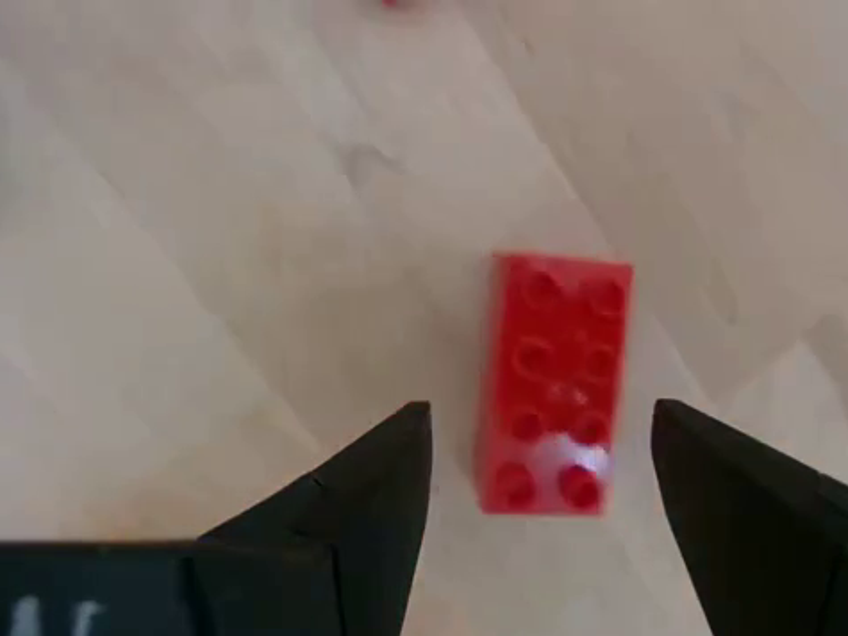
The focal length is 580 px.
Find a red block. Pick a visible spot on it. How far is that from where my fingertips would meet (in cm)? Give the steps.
Where the fingertips would meet: pixel (540, 424), depth ≈ 10.9 cm
Red block: pixel (554, 379), depth ≈ 11.8 cm
Forward = object depth - fingertip depth = 11.8 - 10.9 = 0.9 cm
Right of the fingertips ≈ 0.4 cm
Down from the fingertips ≈ -0.8 cm
Straight-line distance = sqrt(forward^2 + right^2 + down^2) = sqrt(0.9^2 + 0.4^2 + (-0.8)^2) = 1.3 cm
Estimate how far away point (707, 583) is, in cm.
8.5
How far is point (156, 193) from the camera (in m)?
0.123
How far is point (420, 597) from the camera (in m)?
0.146
